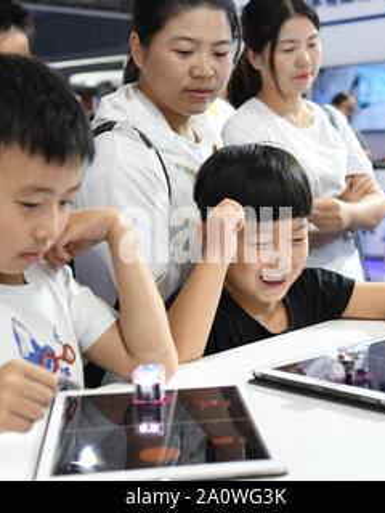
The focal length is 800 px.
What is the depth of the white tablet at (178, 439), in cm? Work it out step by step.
Opposite edges: (36, 469), (285, 466)
Real size ~ 26.5 cm
Size in the image = sqrt((285 - 36)**2 + (469 - 466)**2) = 249 px
Depth = focal length * real size / size in the image = 800 * 26.5 / 249 = 85.1 cm
